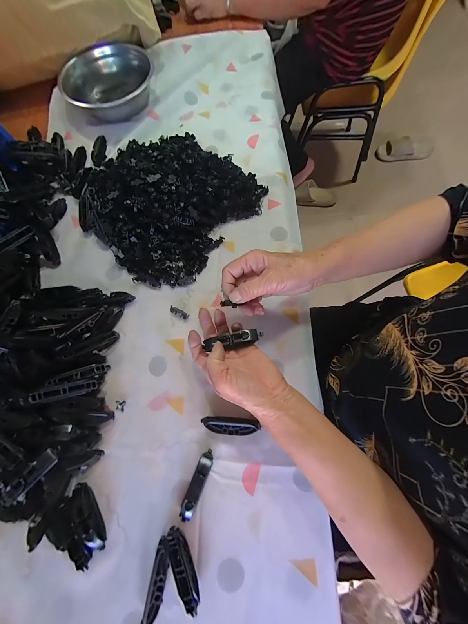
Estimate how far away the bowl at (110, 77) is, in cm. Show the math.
Endpoints: (57, 81), (150, 81)
Actual size ≈ 21.4 cm
Apparent size = 150 − 57 = 93 px
Focal length ≈ 220 px
Distance from the camera = focal length × actual size ÷ apparent size = 220 × 21.4 ÷ 93 = 50.6 cm
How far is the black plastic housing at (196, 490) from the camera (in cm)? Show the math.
Endpoints: (210, 449), (182, 521)
Actual size ≈ 10.1 cm
Apparent size = √((210 − 182)² + (521 − 449)²) = 77 px
Distance from the camera = focal length × actual size ÷ apparent size = 220 × 10.1 ÷ 77 = 28.9 cm
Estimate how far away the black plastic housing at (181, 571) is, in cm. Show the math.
Endpoints: (171, 526), (195, 615)
Actual size ≈ 11.1 cm
Apparent size = √((195 − 171)² + (615 − 526)²) = 92 px
Distance from the camera = focal length × actual size ÷ apparent size = 220 × 11.1 ÷ 92 = 26.5 cm
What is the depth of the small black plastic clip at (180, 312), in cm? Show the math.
Endpoints: (169, 307), (188, 318)
Actual size ≈ 3.5 cm
Apparent size = √((188 − 169)² + (318 − 307)²) = 22 px
Distance from the camera = focal length × actual size ÷ apparent size = 220 × 3.5 ÷ 22 = 35.0 cm
